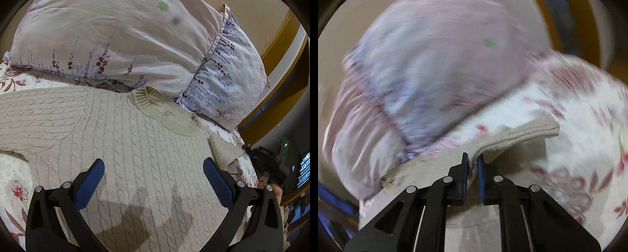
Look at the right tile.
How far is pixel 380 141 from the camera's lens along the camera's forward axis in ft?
0.816

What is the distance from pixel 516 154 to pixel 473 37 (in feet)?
0.772

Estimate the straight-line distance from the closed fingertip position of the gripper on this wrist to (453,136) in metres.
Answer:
0.131

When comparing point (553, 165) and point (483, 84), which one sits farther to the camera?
point (483, 84)

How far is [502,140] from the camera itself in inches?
4.27

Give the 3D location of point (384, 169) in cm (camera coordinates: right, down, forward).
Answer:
(-24.7, 12.3, 25.3)

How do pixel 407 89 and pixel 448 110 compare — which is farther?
pixel 448 110

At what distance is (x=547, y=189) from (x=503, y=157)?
7.5cm

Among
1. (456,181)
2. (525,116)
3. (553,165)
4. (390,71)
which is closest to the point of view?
(456,181)

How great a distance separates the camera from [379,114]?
252 mm

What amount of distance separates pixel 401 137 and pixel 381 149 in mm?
70

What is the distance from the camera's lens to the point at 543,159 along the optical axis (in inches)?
4.89

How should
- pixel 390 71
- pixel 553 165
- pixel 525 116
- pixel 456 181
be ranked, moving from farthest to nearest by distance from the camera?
pixel 390 71 > pixel 525 116 > pixel 553 165 > pixel 456 181

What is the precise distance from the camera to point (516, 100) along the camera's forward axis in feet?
0.708

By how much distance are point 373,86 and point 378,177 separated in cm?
26.1

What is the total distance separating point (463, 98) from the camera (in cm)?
27.7

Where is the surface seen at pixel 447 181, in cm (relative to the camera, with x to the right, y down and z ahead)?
(-1.7, 3.8, 7.4)

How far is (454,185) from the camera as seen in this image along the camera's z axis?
2.93 inches

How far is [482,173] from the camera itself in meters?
0.086

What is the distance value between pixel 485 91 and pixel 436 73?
0.123m

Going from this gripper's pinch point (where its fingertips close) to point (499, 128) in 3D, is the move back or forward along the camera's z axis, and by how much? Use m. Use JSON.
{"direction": "forward", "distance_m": 0.067}

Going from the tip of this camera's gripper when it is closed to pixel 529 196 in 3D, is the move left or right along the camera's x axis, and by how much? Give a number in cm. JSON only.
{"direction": "right", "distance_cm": 3.5}

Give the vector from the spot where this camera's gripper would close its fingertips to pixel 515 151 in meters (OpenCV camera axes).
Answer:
(0.058, -0.002, 0.023)

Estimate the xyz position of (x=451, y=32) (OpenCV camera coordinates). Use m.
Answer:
(-0.042, -0.192, 0.186)

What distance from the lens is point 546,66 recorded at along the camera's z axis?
232 mm

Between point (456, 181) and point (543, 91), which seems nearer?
point (456, 181)

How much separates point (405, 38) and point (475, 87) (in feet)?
0.663
